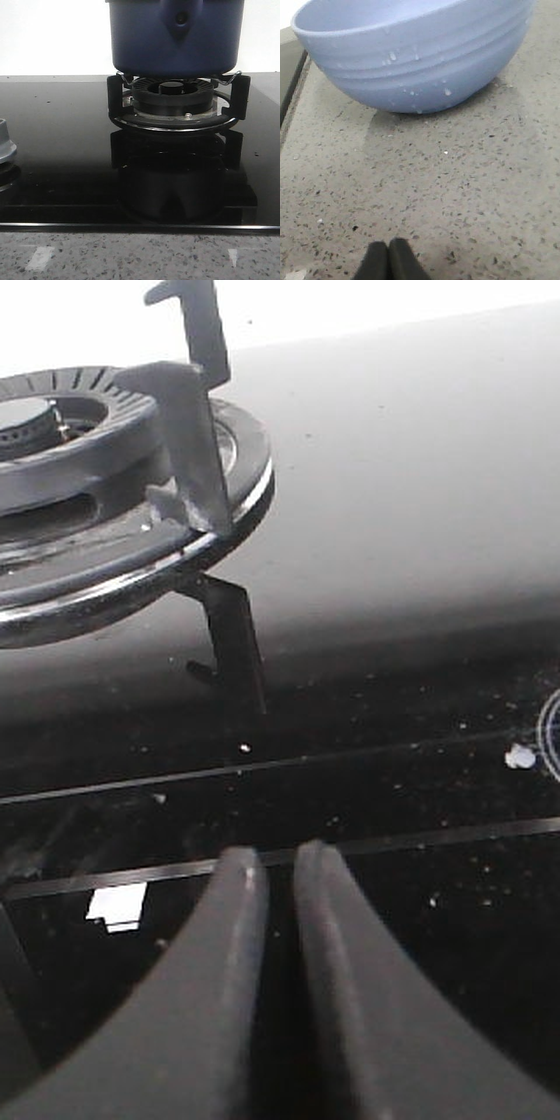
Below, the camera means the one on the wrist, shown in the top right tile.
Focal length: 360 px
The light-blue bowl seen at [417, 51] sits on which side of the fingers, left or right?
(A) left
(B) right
B

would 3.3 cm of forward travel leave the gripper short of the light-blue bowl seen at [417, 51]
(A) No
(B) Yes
B

